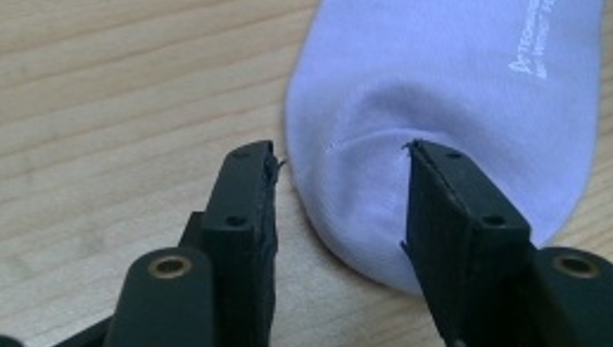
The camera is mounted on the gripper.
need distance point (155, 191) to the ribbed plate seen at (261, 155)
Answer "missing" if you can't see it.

missing

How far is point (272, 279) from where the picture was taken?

3.7 inches

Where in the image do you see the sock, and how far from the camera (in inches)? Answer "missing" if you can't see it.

(462, 24), 5.9 inches

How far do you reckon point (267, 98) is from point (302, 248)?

1.6 inches

